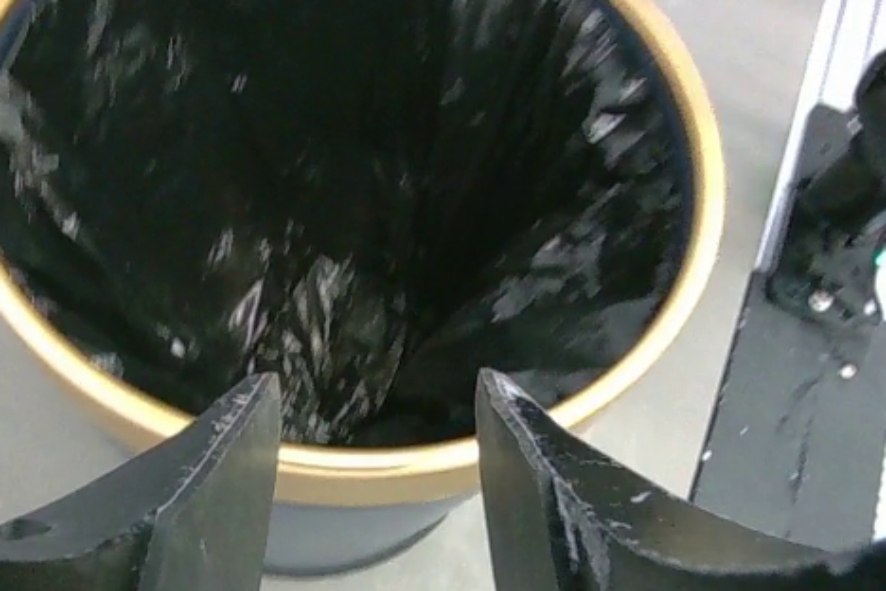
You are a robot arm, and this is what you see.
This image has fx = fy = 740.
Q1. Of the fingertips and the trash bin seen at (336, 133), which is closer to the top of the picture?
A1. the trash bin seen at (336, 133)

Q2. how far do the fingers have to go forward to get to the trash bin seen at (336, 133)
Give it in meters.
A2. 0.21

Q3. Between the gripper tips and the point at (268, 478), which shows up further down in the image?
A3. the point at (268, 478)

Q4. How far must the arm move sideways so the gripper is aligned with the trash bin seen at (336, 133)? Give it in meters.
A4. left 0.02

